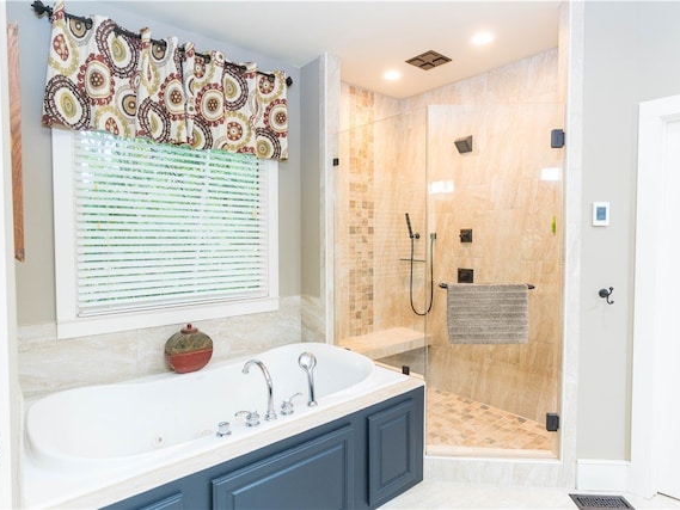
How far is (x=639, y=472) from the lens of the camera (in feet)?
6.99

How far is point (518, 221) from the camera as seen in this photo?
2663 millimetres

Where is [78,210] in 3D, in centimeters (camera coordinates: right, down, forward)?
(-143, -24, 218)

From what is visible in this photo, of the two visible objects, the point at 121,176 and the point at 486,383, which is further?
the point at 486,383

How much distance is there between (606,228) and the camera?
84.7 inches

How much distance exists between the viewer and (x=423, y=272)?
2944mm

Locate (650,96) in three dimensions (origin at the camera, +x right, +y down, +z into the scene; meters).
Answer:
(1.65, -0.84, 2.05)

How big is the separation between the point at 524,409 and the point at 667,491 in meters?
0.84

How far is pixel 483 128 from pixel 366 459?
7.25 feet

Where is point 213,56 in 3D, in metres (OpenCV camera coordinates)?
(-0.81, -1.28, 2.54)

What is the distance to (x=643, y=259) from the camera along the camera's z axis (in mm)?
2089

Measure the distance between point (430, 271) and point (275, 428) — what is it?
5.29ft

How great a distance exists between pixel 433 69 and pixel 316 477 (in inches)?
116

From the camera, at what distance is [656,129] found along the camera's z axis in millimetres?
2041

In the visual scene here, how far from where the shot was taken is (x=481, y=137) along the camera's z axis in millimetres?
2720

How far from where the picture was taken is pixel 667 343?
6.97 feet

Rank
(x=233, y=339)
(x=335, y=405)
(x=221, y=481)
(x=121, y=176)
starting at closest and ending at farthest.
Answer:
(x=221, y=481) → (x=335, y=405) → (x=121, y=176) → (x=233, y=339)

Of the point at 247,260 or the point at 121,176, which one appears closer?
the point at 121,176

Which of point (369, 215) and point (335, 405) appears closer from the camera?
point (335, 405)

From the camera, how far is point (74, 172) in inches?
85.4

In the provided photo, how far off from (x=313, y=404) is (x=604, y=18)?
256cm

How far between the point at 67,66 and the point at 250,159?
3.72 ft

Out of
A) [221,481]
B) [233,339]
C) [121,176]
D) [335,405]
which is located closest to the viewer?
[221,481]
